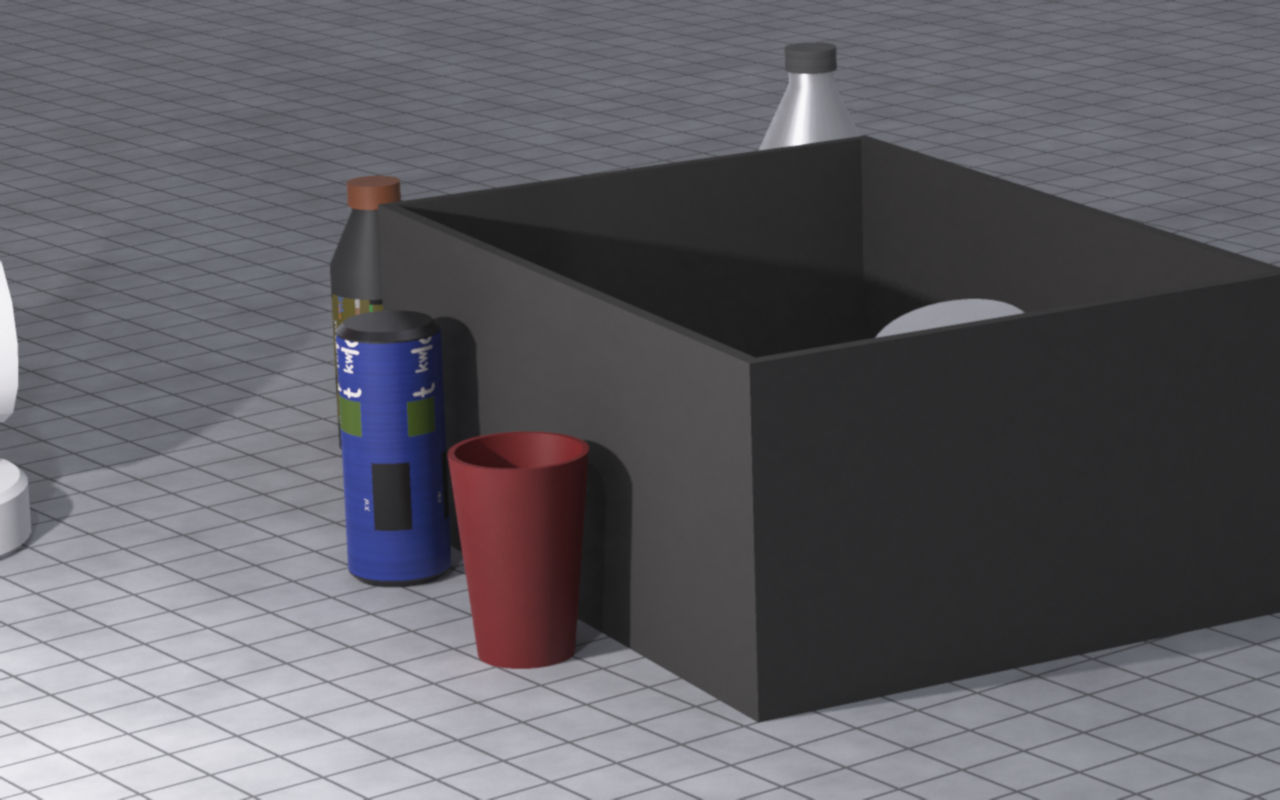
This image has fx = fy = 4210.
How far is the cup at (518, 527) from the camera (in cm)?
206.9
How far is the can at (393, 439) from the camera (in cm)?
212.8
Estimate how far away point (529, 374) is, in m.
2.086
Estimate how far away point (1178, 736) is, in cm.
188.9
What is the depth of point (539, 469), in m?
1.973
